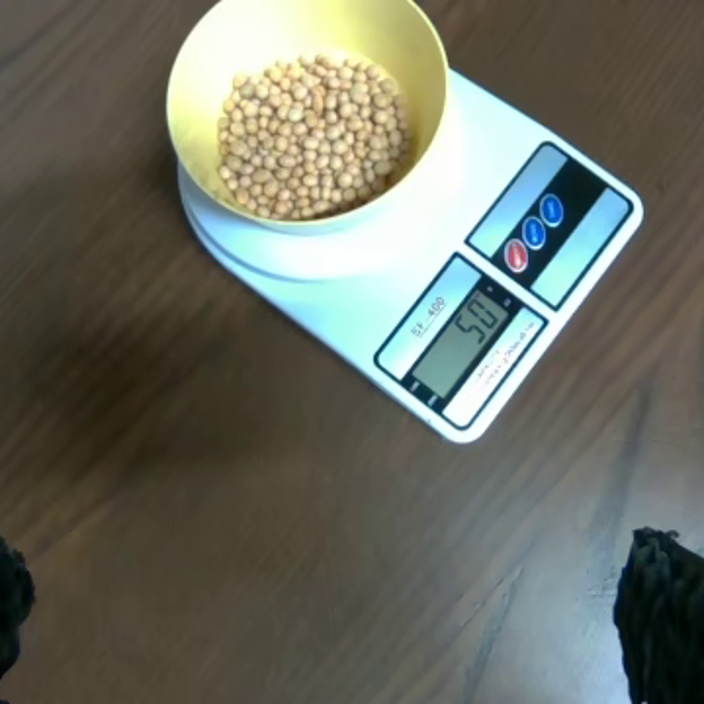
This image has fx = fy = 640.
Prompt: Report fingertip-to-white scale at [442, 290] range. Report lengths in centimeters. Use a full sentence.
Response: The gap between the jaw tips and the white scale at [442, 290] is about 22.5 cm.

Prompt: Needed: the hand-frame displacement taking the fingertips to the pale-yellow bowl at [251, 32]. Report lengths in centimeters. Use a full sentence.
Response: The gripper-frame move from the fingertips to the pale-yellow bowl at [251, 32] is 3.5 cm to the left, 7.6 cm up and 25.6 cm forward.

